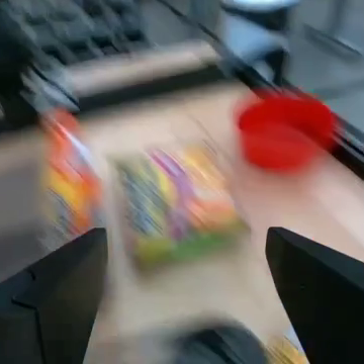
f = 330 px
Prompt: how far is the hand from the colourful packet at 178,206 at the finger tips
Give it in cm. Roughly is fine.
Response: 20

